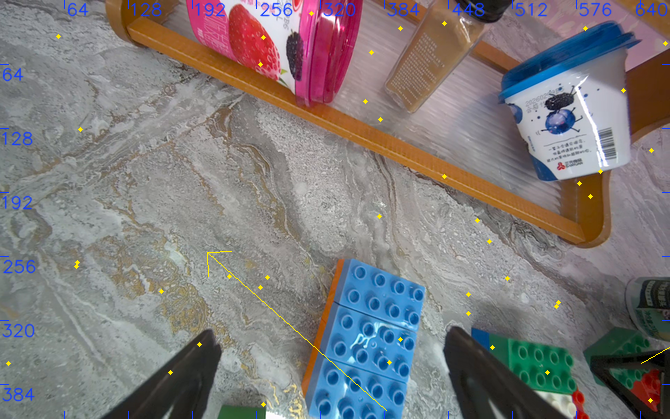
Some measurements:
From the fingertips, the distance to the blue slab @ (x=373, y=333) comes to 80 millimeters.
